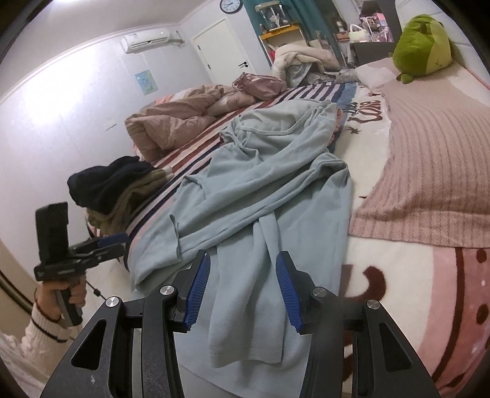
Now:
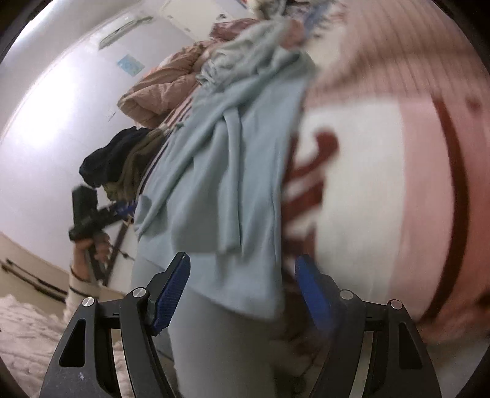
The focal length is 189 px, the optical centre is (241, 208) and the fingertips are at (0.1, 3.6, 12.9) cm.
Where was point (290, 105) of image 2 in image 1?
[338, 228]
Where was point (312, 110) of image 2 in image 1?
[360, 240]
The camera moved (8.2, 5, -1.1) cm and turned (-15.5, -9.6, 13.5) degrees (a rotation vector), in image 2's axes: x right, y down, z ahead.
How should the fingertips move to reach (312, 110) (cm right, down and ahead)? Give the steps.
Match in image 1: (360, 240)
Lens distortion: too large to triangulate
Depth ≈ 15.5 cm
Right of the camera ≈ 6.9 cm
Down from the camera ≈ -9.5 cm
From the fingertips = (right, down, depth) - fingertips = (6.9, -9.5, 15.5) - (0.1, 3.6, 12.9) = (6.8, -13.1, 2.6) cm
Would closing now pinch that exact spot? no
